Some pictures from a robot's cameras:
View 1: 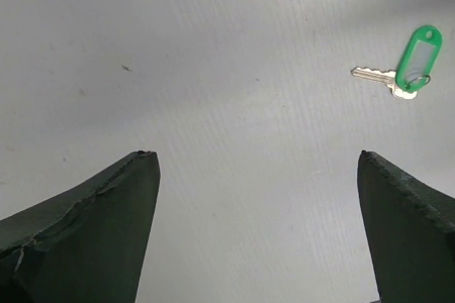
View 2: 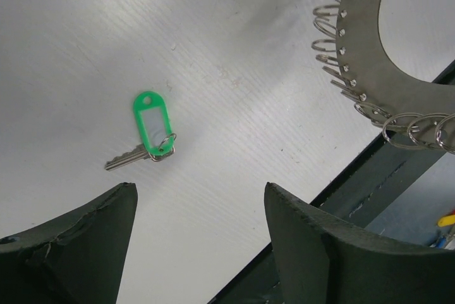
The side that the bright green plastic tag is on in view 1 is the right.
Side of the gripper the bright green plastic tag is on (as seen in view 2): left
